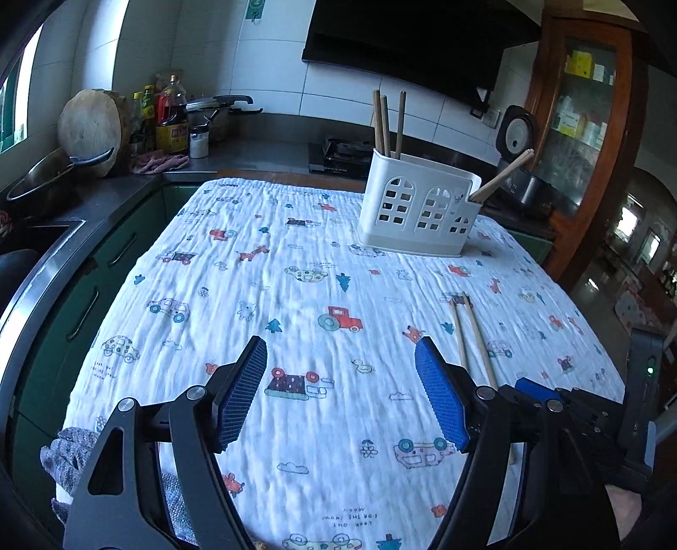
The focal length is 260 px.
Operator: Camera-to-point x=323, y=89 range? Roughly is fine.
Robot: The camera is 92 cm from point x=323, y=89.
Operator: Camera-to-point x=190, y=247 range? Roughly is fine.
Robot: The camera is 32 cm from point x=190, y=247.
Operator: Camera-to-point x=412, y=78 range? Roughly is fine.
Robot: The camera is 87 cm from point x=412, y=78.
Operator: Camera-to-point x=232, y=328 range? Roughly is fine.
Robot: The camera is 23 cm from point x=232, y=328.
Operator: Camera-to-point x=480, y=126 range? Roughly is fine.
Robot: The camera is 107 cm from point x=480, y=126.
